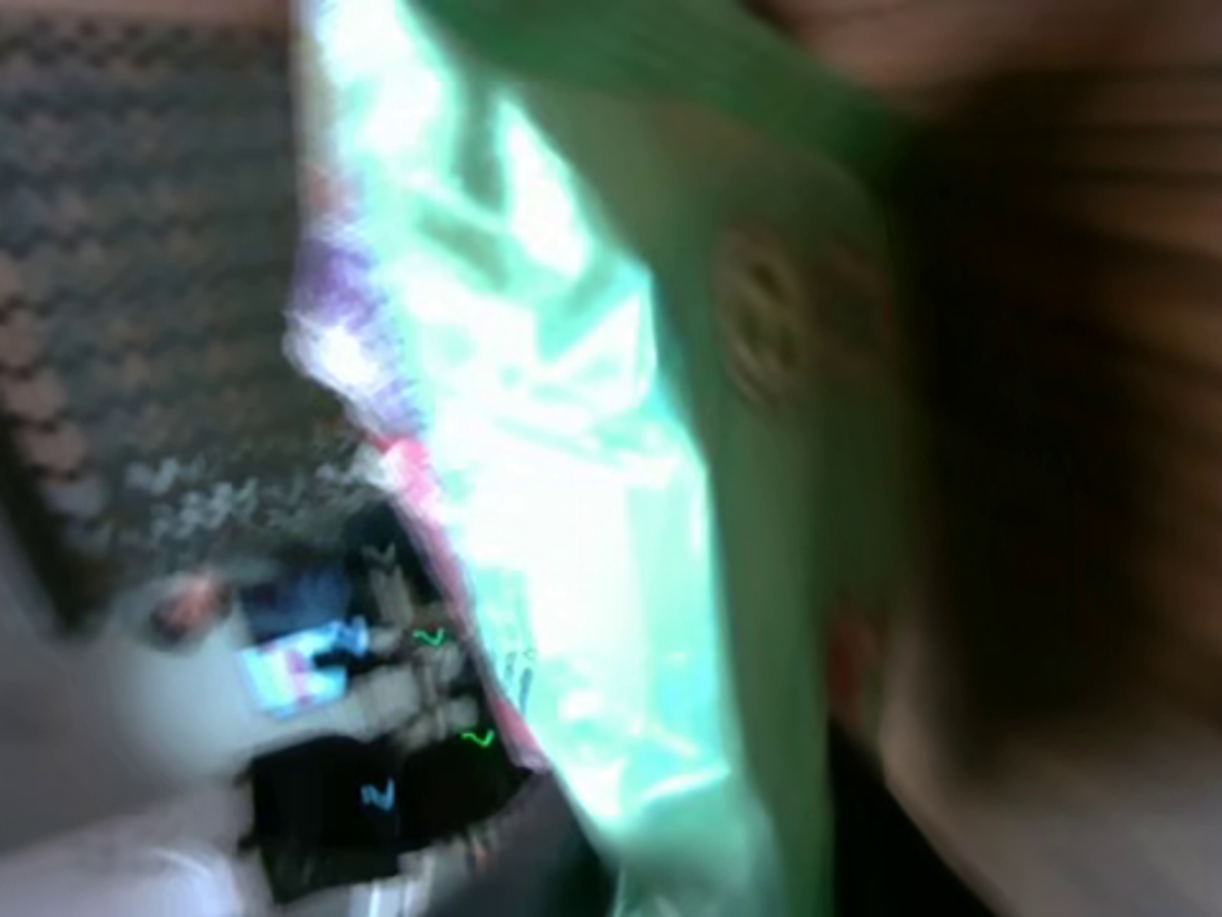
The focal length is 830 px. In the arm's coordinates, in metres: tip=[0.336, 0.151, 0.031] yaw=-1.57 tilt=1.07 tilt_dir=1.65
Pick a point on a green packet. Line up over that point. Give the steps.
Green packet: at (609, 154)
Where the gripper would land: (983, 641)
Offset right in the picture ≈ -0.004 m
Offset up in the picture ≈ 0.065 m
Picture right, in the arm's axes = (cos(yaw), sin(yaw)) = (cos(-1.57), sin(-1.57)) = (0.001, -1.000)
Picture up, in the arm's axes = (-sin(yaw), cos(yaw)) = (1.000, 0.001)
Move = offset right × picture right + offset up × picture up = -0.004 × (0.001, -1.000) + 0.065 × (1.000, 0.001) = (0.065, 0.004) m
Target = tip + move = (0.336, 0.151) + (0.065, 0.004) = (0.401, 0.155) m
Length of the move = √(0.065² + 0.004²) = 0.065 m
Lined up before moving (within 0.02 m)? 0.065 ≥ 0.02, so no
